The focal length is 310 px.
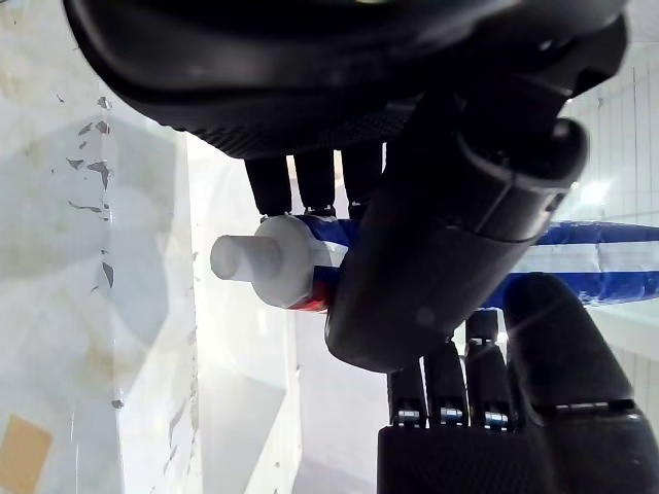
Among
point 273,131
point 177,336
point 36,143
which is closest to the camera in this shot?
point 273,131

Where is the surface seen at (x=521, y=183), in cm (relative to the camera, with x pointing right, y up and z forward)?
(2.4, 1.0, 4.1)

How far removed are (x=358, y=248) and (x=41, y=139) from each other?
171 millimetres

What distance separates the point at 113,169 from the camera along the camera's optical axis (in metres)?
0.14

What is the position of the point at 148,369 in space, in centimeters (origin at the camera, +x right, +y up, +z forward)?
(-10.3, -5.7, 16.5)

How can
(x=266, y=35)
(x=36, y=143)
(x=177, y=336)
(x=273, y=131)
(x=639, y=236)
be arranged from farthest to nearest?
(x=177, y=336) > (x=36, y=143) > (x=639, y=236) > (x=273, y=131) > (x=266, y=35)

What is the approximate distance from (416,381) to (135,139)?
18.5cm

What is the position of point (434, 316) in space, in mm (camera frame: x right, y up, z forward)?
(18, -11, 61)

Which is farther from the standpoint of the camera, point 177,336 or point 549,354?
point 177,336

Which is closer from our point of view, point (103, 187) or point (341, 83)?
point (341, 83)

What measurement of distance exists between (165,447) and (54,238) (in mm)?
125

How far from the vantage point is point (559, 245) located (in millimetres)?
106

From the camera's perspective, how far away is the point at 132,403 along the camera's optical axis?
15.5 centimetres

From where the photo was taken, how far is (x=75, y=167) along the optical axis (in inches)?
5.57

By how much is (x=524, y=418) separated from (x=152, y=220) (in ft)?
0.60

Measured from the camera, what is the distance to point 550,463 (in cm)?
6.8

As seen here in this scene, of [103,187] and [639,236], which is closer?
[639,236]

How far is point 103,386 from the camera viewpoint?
0.464 ft

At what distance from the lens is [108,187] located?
14.2 cm

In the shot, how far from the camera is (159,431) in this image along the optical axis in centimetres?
17.3

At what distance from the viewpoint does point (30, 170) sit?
5.53 inches

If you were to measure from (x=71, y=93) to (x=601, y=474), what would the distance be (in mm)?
228

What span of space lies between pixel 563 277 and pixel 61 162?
0.21 m
